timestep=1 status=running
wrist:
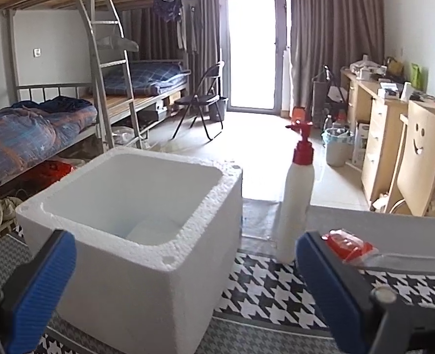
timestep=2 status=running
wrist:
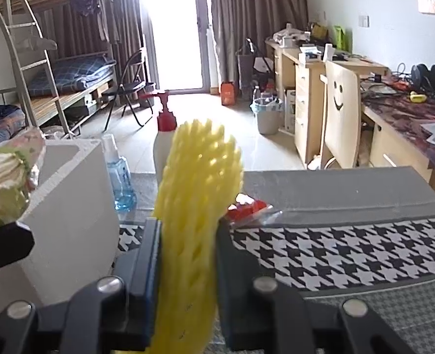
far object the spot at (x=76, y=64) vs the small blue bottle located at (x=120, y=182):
The spot at (x=76, y=64).
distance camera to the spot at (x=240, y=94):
3.53 metres.
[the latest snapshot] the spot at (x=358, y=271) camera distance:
0.34 metres.
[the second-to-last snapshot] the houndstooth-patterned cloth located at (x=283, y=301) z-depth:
0.35 metres.
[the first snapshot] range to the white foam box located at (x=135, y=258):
0.19 metres.
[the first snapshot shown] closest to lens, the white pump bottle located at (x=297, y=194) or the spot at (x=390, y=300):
The spot at (x=390, y=300).
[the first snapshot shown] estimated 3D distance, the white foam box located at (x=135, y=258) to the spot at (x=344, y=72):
3.27 metres.
